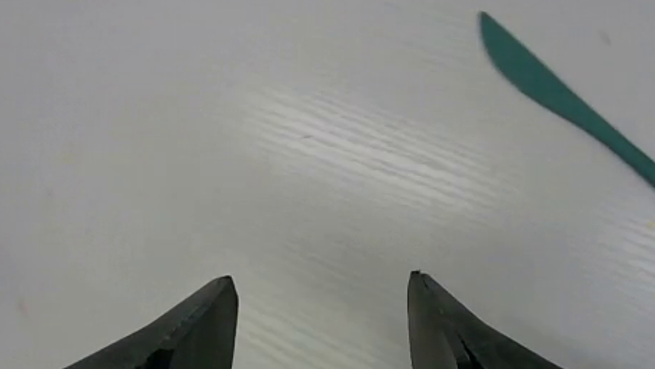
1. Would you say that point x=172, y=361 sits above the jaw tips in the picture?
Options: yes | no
no
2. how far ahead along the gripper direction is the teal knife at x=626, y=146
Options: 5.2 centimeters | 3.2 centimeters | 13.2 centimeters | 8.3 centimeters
8.3 centimeters
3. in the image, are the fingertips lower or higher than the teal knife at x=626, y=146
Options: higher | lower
lower
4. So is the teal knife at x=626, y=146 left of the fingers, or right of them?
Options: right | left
right
